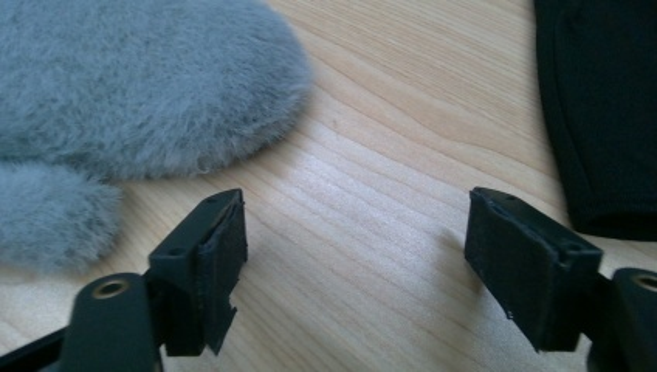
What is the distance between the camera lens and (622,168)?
112 millimetres

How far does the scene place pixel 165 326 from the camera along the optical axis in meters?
0.06

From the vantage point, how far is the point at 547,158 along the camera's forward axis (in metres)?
0.12

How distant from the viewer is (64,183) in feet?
0.31

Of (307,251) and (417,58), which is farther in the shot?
(417,58)

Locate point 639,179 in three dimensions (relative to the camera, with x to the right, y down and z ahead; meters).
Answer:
(0.101, -0.002, 0.109)

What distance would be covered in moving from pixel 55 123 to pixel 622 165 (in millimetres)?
179

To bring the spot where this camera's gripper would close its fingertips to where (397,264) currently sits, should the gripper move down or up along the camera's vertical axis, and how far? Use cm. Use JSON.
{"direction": "down", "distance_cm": 1.8}

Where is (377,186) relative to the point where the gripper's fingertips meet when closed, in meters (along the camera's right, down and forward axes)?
(0.008, -0.006, 0.006)

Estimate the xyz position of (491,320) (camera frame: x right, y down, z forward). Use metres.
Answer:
(0.047, 0.039, 0.097)

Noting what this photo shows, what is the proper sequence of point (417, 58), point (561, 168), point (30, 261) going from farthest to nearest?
point (417, 58) > point (561, 168) > point (30, 261)

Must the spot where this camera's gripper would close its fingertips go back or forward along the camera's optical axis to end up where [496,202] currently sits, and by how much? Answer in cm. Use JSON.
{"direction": "back", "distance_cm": 3.3}

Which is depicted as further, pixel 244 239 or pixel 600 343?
pixel 244 239

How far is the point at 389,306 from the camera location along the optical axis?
0.10 metres

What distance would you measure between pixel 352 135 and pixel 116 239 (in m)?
0.09

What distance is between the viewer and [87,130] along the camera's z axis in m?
0.10

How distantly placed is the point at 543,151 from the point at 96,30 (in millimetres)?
158

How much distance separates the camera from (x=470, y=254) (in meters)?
0.10

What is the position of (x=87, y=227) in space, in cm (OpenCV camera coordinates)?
(-6.7, 1.2, 9.4)

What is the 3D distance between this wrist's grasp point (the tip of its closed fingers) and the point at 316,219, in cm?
1.3

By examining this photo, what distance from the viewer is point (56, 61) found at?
0.10 m

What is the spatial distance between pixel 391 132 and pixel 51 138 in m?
0.11

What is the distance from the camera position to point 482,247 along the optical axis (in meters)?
0.08

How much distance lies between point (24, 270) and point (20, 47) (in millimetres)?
67

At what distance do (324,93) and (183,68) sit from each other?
2.20 inches

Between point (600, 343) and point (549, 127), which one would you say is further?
point (549, 127)

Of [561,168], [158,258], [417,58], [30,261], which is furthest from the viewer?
[417,58]
